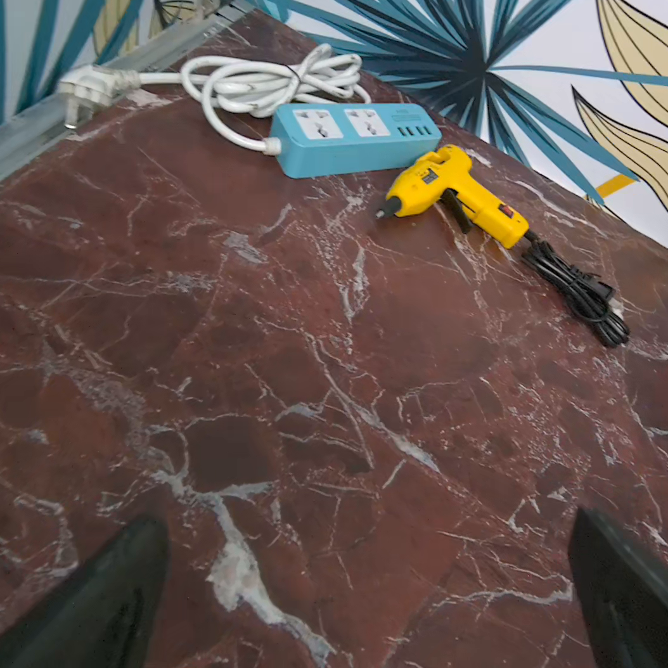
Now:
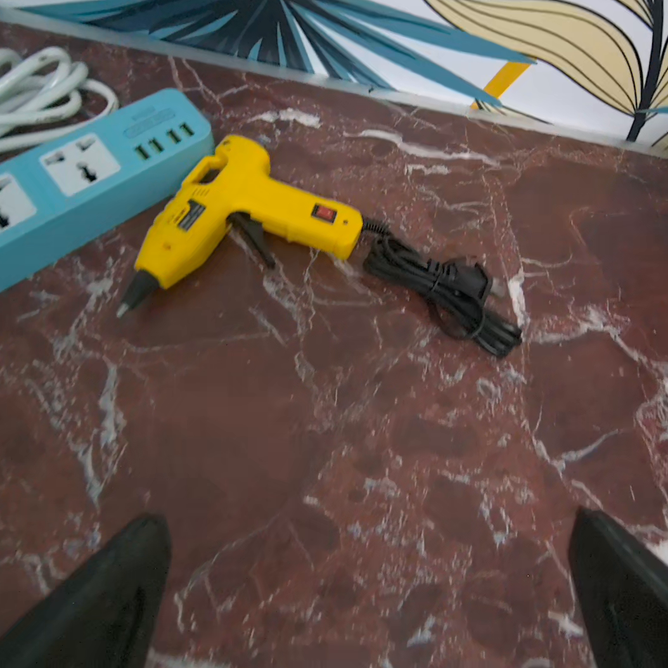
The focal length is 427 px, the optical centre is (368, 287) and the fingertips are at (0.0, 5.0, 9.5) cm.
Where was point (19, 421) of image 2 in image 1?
[304, 254]
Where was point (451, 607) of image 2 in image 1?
[577, 487]
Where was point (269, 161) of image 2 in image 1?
[470, 169]
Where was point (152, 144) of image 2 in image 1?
[407, 129]
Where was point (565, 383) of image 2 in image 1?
[652, 384]
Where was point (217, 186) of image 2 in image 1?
[443, 168]
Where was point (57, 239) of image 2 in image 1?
[344, 159]
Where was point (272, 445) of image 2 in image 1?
[460, 337]
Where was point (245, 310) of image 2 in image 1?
[443, 252]
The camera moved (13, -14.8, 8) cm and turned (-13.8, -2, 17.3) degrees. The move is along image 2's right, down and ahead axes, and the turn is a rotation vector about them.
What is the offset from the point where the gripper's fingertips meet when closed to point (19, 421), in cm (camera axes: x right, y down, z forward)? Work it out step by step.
Match in image 1: (304, 254)
Lens distortion: small
Without the rotation = (304, 254) rotated by (13.8, 2, -17.3) degrees = (294, 168)
Shift in x = 294 - 19 = 275 px
Pixels from centre = 294 - 368 = -74 px
Depth = (focal length · move right - pixels from centre · move ahead) / shift = (427 · 13 - (-74) · 8) / 275 = (5551 - (-592)) / 275 = 6143 / 275 = 22.3 cm
Right of the camera ≈ -18.3 cm
Down from the camera ≈ 6.5 cm
Offset = (right, down, depth) - fingertips = (-18.3, 6.5, 22.3) - (0.0, 5.0, 9.5) = (-18.3, 1.5, 12.8) cm
If I closed now, would that point be between the fingertips? no
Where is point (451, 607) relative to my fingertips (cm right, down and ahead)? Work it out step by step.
Match in image 1: (577, 487)
Lens distortion: small
Without the rotation = (577, 487) rotated by (13.8, 2, -17.3) degrees = (615, 308)
Shift in y = 308 - 607 = -299 px
Pixels from centre = 308 - 287 = 21 px
Depth = (focal length · move down - pixels from centre · move ahead) / shift = (427 · (-14.8) - 21 · 8) / (-299) = (-6319.6 - 168) / (-299) = -6487.6 / (-299) = 21.7 cm
Right of the camera ≈ 4.2 cm
Down from the camera ≈ 15.2 cm
Offset = (right, down, depth) - fingertips = (4.2, 15.2, 21.7) - (0.0, 5.0, 9.5) = (4.2, 10.2, 12.2) cm
If I closed now, would that point be between the fingertips? no
